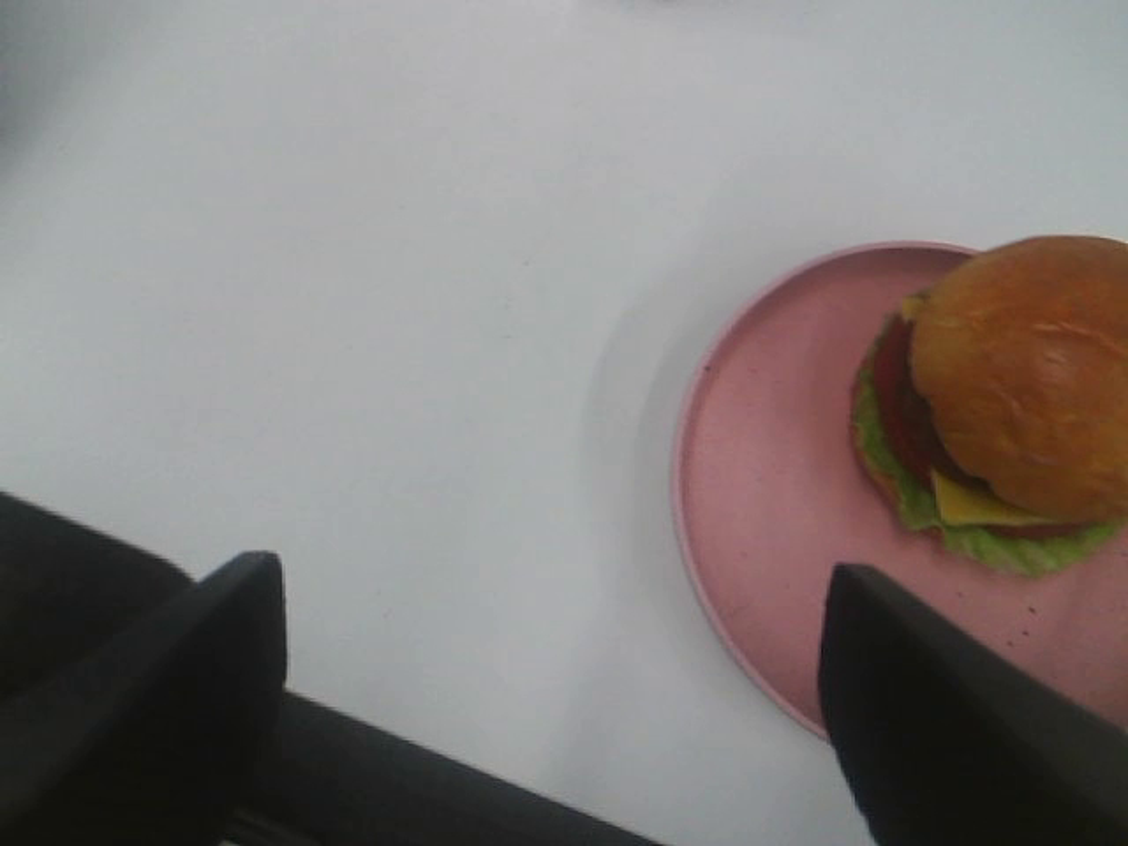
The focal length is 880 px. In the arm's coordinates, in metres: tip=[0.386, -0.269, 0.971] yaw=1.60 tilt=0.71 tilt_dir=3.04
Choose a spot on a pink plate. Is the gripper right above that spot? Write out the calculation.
Pink plate: pixel (776, 476)
Going straight down, the gripper lands at: (487, 674)
Error right in the image ~ 0.108 m
Error up in the image ~ 0.072 m
Image right, in the arm's axes = (cos(yaw), sin(yaw)) = (cos(1.60), sin(1.60)) = (-0.029, 1.000)
Image up, in the arm's axes = (-sin(yaw), cos(yaw)) = (-1.000, -0.029)
Move = error right * image right + error up * image up = 0.108 * (-0.029, 1.000) + 0.072 * (-1.000, -0.029) = (-0.075, 0.106) m
Target = tip + move = (0.386, -0.269) + (-0.075, 0.106) = (0.311, -0.163) m
Length of the move = sqrt((-0.075)**2 + 0.106**2) = 0.130 m
Lined up (within 0.02 m)? 0.130 >= 0.02, so no
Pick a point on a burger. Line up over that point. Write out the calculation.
Burger: pixel (1030, 372)
Going straight down, the gripper lands at: (487, 674)
Error right in the image ~ 0.157 m
Error up in the image ~ 0.084 m
Image right, in the arm's axes = (cos(yaw), sin(yaw)) = (cos(1.60), sin(1.60)) = (-0.029, 1.000)
Image up, in the arm's axes = (-sin(yaw), cos(yaw)) = (-1.000, -0.029)
Move = error right * image right + error up * image up = 0.157 * (-0.029, 1.000) + 0.084 * (-1.000, -0.029) = (-0.089, 0.155) m
Target = tip + move = (0.386, -0.269) + (-0.089, 0.155) = (0.297, -0.114) m
Length of the move = sqrt((-0.089)**2 + 0.155**2) = 0.179 m
Lined up already (within 0.02 m)? 0.179 >= 0.02, so no
